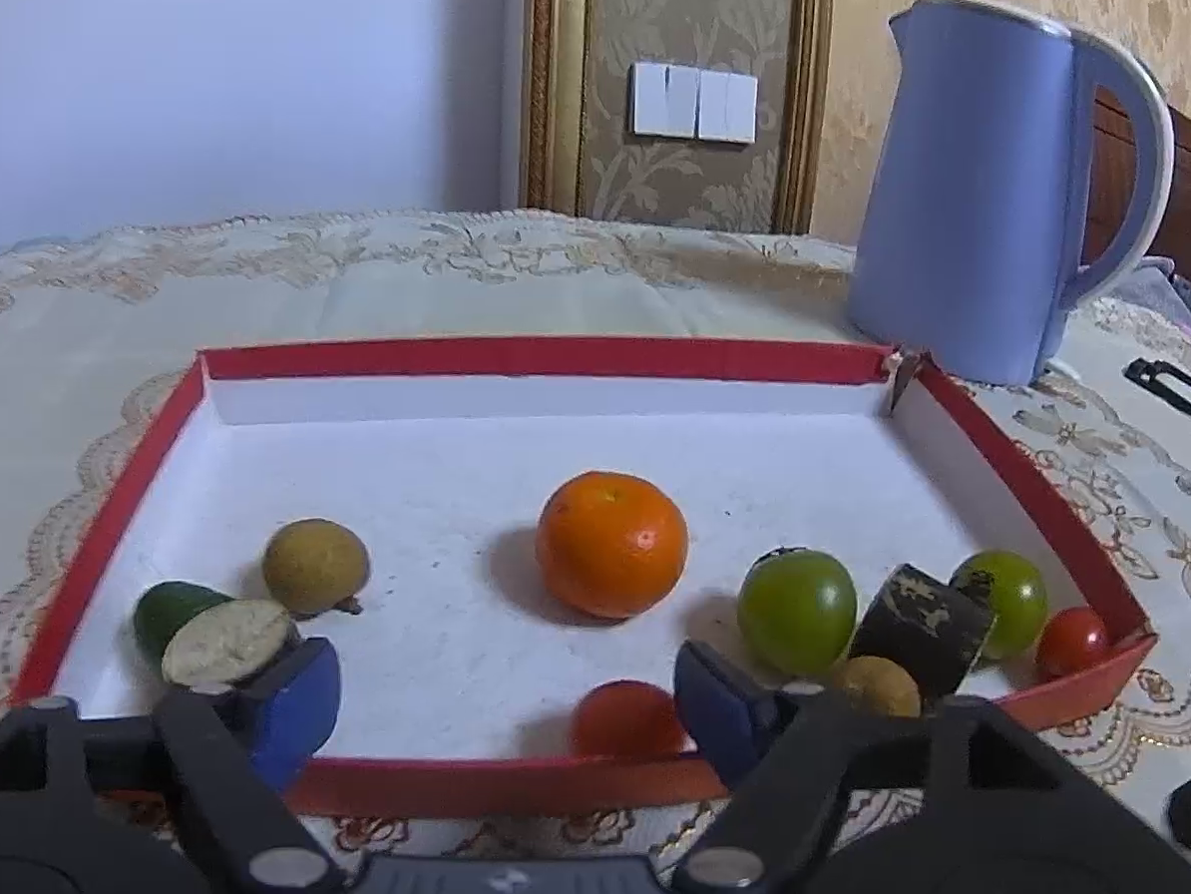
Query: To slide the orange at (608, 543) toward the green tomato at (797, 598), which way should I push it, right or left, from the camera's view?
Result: right
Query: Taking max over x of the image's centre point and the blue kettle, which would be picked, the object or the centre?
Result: the object
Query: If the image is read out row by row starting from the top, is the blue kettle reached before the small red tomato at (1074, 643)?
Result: yes
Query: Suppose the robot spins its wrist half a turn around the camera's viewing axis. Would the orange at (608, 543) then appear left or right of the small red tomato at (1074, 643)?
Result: right
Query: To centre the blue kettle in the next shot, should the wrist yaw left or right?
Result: right
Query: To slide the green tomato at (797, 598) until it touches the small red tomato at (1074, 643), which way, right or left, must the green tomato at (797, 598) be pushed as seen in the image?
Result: right
